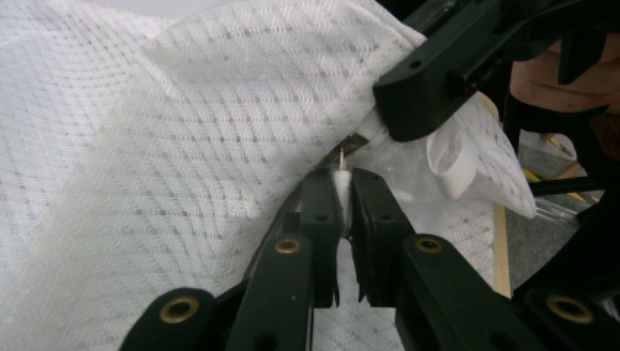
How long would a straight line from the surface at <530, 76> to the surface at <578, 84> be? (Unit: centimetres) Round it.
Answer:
2 centimeters
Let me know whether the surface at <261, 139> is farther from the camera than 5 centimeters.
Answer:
Yes
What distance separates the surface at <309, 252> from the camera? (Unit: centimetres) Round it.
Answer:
6 centimeters
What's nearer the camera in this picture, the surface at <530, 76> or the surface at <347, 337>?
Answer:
The surface at <347, 337>
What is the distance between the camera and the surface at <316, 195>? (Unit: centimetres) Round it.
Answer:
9 centimeters
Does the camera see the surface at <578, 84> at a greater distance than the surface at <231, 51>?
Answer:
Yes
